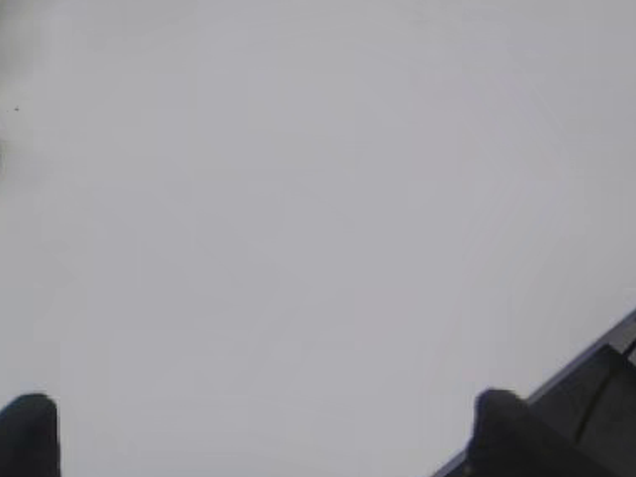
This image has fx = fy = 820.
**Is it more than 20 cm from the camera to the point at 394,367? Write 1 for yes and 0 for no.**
1

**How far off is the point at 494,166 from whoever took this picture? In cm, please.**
roughly 48.2 cm

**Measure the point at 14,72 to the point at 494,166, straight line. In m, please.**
roughly 0.313 m

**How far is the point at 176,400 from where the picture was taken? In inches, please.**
roughly 15.1 in

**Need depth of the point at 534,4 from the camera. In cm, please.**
roughly 57.7 cm

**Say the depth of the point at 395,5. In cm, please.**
roughly 57.7 cm

